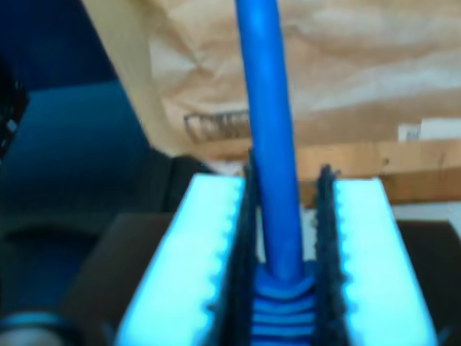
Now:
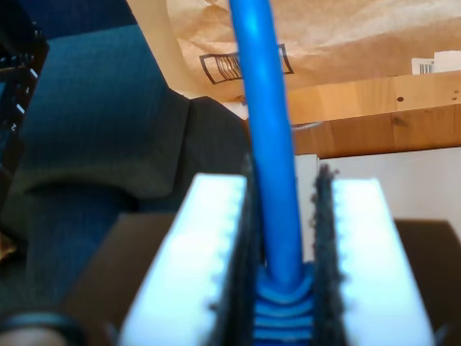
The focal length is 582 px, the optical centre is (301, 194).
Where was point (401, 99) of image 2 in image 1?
[386, 161]
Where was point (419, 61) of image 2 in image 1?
[405, 128]
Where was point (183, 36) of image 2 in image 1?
[167, 96]
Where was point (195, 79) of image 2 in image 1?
[179, 136]
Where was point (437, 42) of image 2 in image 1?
[424, 110]
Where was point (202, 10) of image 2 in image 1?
[187, 71]
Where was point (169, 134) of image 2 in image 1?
[152, 184]
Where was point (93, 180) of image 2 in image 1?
[71, 229]
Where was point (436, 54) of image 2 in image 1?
[423, 121]
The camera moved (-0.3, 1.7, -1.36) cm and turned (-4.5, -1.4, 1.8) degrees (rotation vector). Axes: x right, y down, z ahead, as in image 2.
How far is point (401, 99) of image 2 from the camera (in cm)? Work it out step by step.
Match in image 1: (386, 161)
Lens distortion: small
Without the rotation = (386, 161) rotated by (4.5, 1.4, -1.8) degrees = (399, 112)
Disparity in y = 112 - 99 = 13 px
Pixels from centre = 112 - 194 = -82 px
Depth = (focal length · move down - pixels from centre · move ahead) / disparity = (582 · 1.7 - (-82) · (-1.36)) / 13 = (989.4 - 111.52) / 13 = 877.88 / 13 = 67.5 cm
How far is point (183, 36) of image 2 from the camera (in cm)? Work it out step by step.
Match in image 1: (167, 96)
Lens distortion: small
Without the rotation = (167, 96) rotated by (4.5, 1.4, -1.8) degrees = (176, 53)
Disparity in y = 53 - 36 = 17 px
Pixels from centre = 53 - 194 = -141 px
Depth = (focal length · move down - pixels from centre · move ahead) / disparity = (582 · 1.7 - (-141) · (-1.36)) / 17 = (989.4 - 191.76) / 17 = 797.64 / 17 = 46.9 cm
